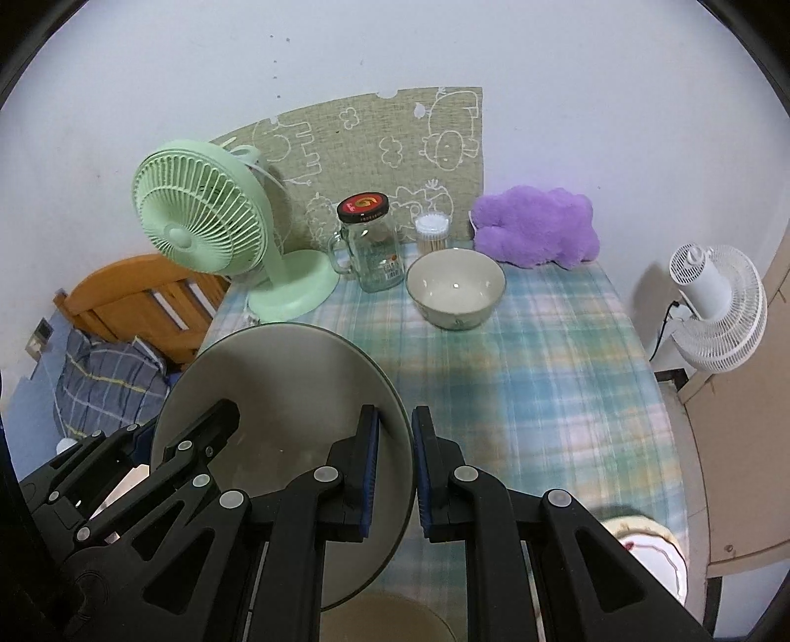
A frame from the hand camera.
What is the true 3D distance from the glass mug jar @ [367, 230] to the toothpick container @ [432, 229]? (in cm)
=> 11.2
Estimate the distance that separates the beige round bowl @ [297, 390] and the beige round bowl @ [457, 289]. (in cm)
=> 31.7
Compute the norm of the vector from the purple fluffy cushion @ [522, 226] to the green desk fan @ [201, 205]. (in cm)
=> 44.3
